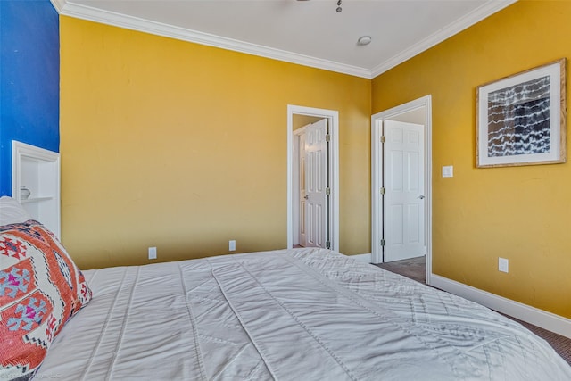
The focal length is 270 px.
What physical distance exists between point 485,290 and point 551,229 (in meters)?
0.77

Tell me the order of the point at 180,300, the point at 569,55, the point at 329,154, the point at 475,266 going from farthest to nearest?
1. the point at 329,154
2. the point at 475,266
3. the point at 569,55
4. the point at 180,300

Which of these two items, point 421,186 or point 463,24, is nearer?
point 463,24

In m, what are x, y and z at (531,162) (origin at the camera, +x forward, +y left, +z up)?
(2.09, -1.92, 0.22)

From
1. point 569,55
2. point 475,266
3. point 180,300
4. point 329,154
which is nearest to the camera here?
point 180,300

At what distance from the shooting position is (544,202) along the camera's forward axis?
2037 millimetres

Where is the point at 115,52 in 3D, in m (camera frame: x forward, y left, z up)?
(2.56, 1.63, 1.32)

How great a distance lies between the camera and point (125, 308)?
3.34ft

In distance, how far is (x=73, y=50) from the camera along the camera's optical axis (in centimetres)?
244

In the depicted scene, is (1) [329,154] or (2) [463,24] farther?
(1) [329,154]

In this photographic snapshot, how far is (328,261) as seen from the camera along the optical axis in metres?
1.62

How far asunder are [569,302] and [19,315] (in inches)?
119

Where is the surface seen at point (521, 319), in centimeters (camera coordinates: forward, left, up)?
(217, -191, -105)

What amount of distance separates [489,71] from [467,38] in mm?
436

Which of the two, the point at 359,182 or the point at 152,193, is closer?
the point at 152,193

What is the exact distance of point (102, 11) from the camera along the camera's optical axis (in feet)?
8.04

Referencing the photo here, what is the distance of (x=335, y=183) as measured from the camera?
141 inches

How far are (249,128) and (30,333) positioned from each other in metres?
2.65

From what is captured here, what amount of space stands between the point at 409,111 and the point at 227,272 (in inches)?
114

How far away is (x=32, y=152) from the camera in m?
1.92

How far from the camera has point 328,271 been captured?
1.44 m

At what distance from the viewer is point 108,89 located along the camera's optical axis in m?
2.53

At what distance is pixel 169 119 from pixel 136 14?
0.98m
